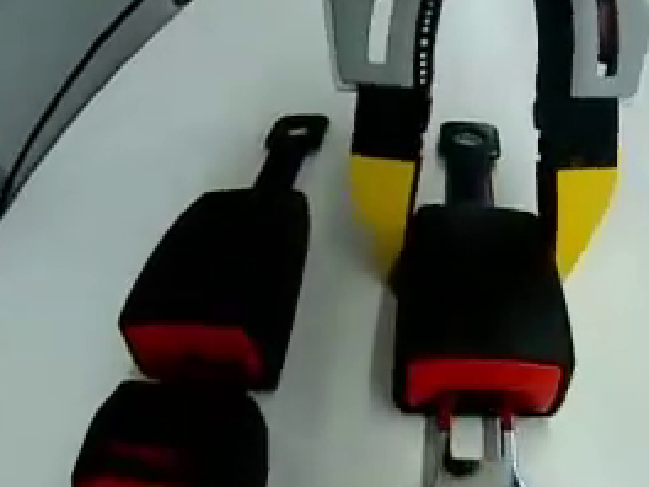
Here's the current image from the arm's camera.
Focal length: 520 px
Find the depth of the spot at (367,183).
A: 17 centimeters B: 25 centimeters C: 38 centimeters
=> A
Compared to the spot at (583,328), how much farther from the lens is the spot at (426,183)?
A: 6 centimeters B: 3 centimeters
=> A
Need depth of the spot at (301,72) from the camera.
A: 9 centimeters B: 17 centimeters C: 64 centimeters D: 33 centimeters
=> D
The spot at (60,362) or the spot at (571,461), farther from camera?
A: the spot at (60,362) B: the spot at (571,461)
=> A
